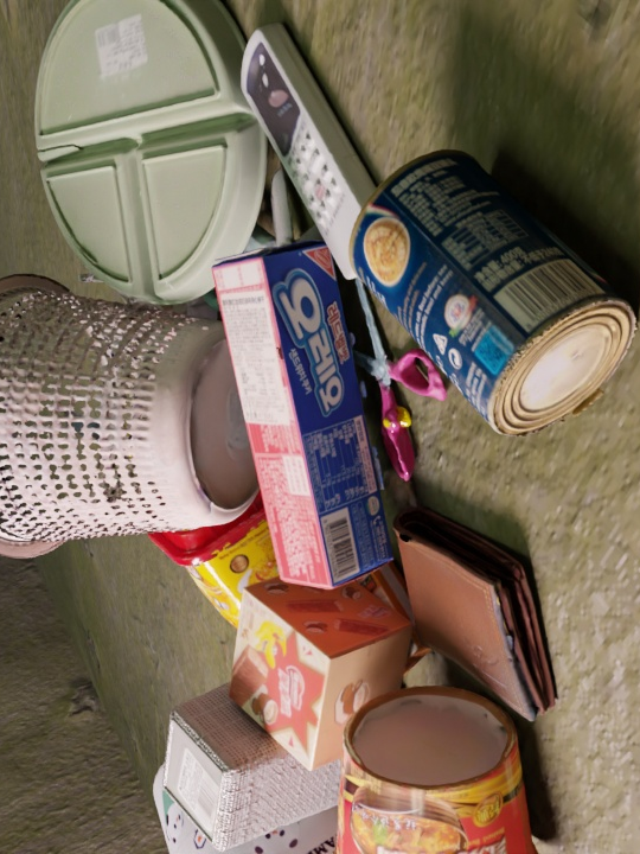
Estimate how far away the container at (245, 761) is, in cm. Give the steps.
Opposite edges: (158, 771), (341, 771)
Real size across the view ≈ 13.2 cm
Size in pixels = 341 - 158 = 183 px
Focal length ≈ 1090 px
Depth = focal length * real size / size in pixels = 1090 * 13.2 / 183 = 78.6 cm
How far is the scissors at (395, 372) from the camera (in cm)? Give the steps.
Opposite edges: (356, 279), (412, 475)
Real size across the view ≈ 12.2 cm
Size in pixels = sqrt((412 - 356)^2 + (475 - 279)^2) = 204 px
Depth = focal length * real size / size in pixels = 1090 * 12.2 / 204 = 65.2 cm
